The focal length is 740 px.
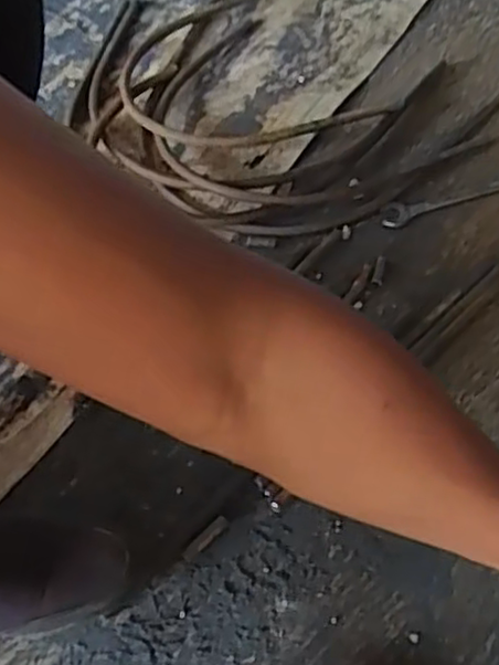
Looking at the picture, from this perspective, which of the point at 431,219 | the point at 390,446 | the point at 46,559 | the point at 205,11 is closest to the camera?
the point at 390,446

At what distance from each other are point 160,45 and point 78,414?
1.732 feet

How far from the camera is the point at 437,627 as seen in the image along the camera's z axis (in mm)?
532

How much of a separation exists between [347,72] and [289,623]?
68.4 cm

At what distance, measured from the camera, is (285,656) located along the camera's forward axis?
527 mm

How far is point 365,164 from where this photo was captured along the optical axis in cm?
83.0

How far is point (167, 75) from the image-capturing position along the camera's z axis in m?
0.962

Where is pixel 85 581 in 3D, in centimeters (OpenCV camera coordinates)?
(-12.2, 18.7, 52.9)

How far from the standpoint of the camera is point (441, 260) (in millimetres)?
768

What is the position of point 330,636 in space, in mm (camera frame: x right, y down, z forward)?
(63, 235, 534)

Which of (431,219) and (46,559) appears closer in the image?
(46,559)

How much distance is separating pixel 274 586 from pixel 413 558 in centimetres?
11.5

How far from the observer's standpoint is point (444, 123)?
0.894 meters

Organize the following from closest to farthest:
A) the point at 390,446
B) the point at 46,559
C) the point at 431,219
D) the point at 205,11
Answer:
the point at 390,446 → the point at 46,559 → the point at 431,219 → the point at 205,11

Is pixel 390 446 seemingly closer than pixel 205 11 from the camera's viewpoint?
Yes

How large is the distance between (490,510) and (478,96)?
713 mm

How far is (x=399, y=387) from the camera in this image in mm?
305

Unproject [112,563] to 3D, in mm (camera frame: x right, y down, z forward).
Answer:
(-103, 176, 538)

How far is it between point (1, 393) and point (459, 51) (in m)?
0.688

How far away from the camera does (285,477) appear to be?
313mm

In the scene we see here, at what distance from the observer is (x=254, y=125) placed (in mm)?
910

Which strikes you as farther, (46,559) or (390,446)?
(46,559)

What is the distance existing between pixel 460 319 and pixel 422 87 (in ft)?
1.100
